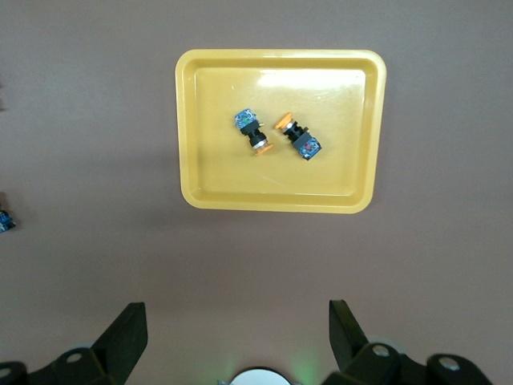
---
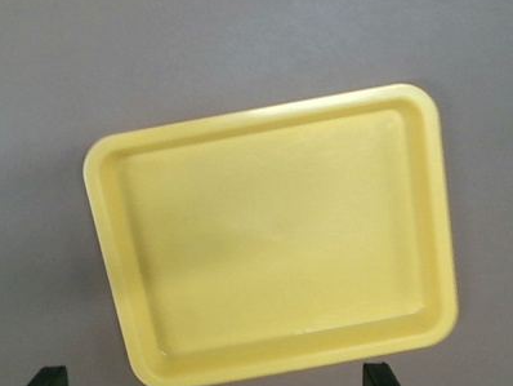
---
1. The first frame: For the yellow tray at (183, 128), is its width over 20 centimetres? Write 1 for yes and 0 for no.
1
